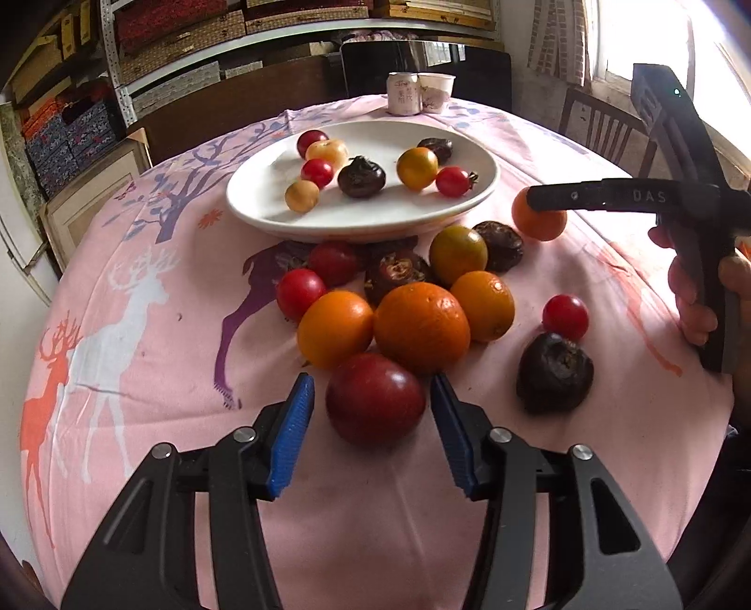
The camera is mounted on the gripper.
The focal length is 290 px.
the dark red plum real width:
0.039 m
closer one (the pink tablecloth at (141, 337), the dark red plum):
the dark red plum
